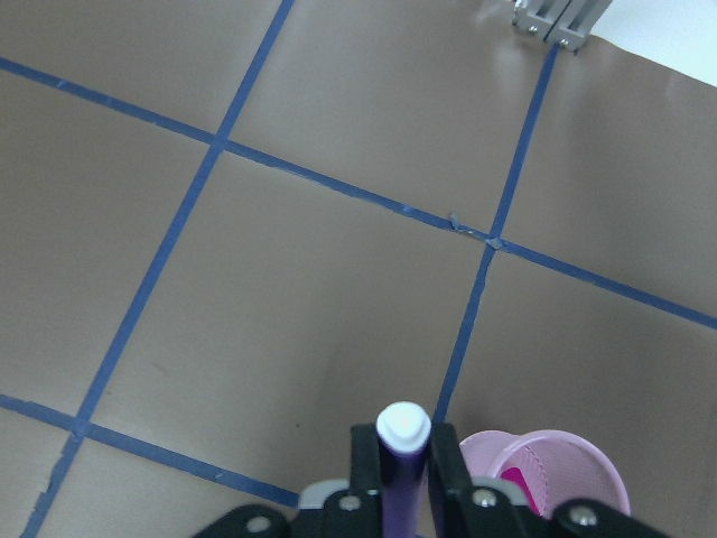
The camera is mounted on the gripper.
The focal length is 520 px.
How far back from the lens is the spot at (400, 43)? [inches]
~19.0 in
How far back from the lens is the spot at (617, 113)? [inches]
~19.3 in
How far back from the lens is the spot at (347, 114)? [inches]
~18.0 in
How far back from the lens is the spot at (201, 503)? [inches]
~14.3 in
How far back from the lens is the spot at (164, 65)? [inches]
~17.6 in
How far back from the lens is the spot at (431, 406)? [inches]
~15.7 in
Determine the distance from the spot at (164, 65) to the spot at (56, 259). [inches]
~7.4 in
Give me the depth of the spot at (56, 259). [inches]
~15.6 in
